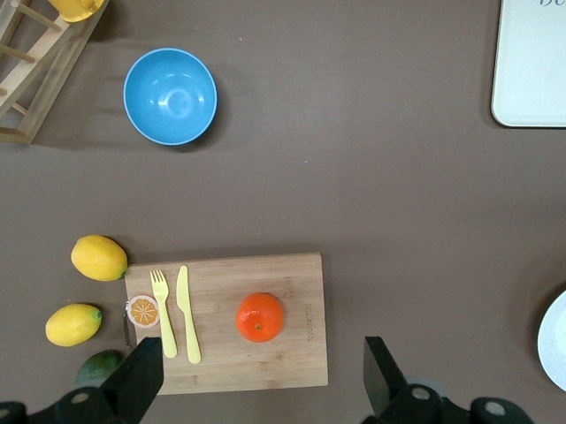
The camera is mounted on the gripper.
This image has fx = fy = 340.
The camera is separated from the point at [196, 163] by 56 centimetres.
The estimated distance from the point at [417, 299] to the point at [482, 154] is 26 centimetres.
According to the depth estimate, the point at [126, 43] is 53 centimetres from the camera.
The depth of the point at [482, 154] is 55 centimetres.
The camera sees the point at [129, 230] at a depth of 57 centimetres.
